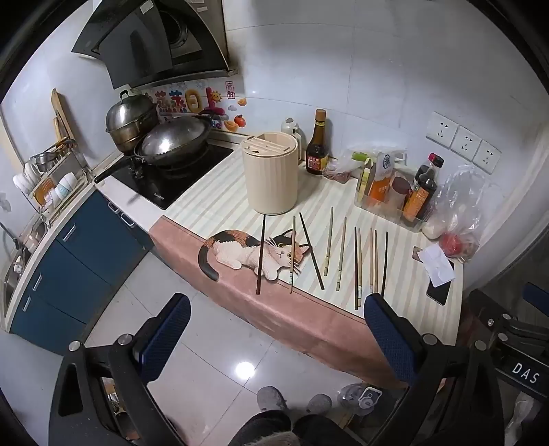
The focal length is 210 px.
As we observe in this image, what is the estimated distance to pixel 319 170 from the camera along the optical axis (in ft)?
2.364

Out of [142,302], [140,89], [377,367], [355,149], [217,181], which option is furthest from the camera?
[142,302]

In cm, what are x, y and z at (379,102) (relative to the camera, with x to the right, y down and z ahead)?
(30.8, -39.3, 48.7)

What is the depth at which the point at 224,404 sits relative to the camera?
87.5 centimetres

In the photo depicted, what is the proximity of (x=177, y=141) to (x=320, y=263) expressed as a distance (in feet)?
2.178

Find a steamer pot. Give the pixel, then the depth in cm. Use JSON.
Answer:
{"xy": [129, 118], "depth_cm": 71.3}

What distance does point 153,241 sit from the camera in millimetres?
634

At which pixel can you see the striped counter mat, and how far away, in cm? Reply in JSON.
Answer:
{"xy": [213, 202], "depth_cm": 67.7}

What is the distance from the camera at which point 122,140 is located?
0.772 metres

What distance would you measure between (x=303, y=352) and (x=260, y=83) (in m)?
0.944

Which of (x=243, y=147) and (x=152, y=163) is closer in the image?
(x=243, y=147)

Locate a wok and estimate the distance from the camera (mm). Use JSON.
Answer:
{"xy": [173, 141], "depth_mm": 676}

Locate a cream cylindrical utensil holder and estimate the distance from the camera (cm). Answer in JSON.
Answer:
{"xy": [271, 173], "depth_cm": 51.1}

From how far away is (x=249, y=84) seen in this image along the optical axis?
650 mm

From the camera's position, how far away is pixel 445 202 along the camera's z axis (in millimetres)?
437

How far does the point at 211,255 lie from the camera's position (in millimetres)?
558

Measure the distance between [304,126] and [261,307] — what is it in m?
0.625

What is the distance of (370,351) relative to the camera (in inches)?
15.46

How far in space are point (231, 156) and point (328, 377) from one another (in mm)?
1258

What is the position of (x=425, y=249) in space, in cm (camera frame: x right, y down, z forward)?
(45.3, 4.9, 52.6)

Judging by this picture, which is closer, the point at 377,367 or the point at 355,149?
the point at 377,367
